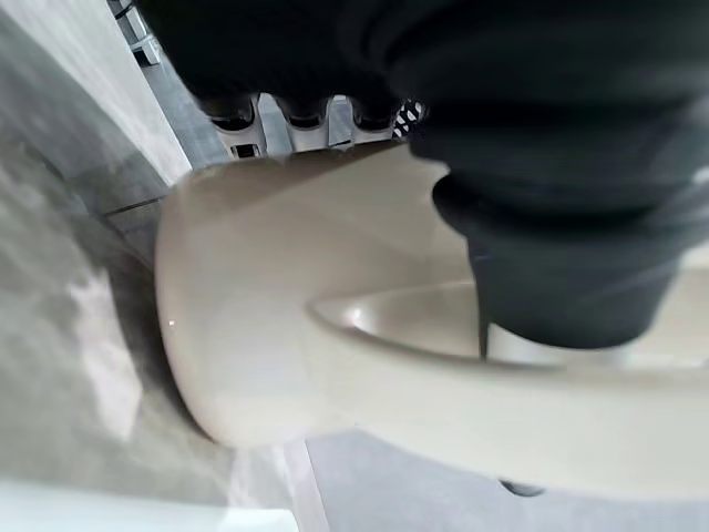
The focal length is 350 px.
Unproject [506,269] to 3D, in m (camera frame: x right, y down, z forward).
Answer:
(0.026, -0.003, 0.063)

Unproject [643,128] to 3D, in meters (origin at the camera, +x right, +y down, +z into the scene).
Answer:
(0.036, -0.020, 0.043)

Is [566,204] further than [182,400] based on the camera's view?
No

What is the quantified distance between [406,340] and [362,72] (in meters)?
0.059

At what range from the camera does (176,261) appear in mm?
89

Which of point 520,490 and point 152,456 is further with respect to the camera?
point 520,490

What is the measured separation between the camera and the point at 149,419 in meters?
0.081

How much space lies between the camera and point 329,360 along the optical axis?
0.289ft

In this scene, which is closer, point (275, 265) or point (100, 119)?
point (275, 265)

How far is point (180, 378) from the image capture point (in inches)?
3.57

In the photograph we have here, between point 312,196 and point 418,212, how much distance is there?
0.028m

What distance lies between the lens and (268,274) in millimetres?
89

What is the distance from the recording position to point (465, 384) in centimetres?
7.5

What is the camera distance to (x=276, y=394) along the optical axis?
0.310ft

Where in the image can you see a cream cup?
(289, 320)

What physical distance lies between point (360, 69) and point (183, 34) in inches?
1.36

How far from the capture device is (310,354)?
0.294 feet
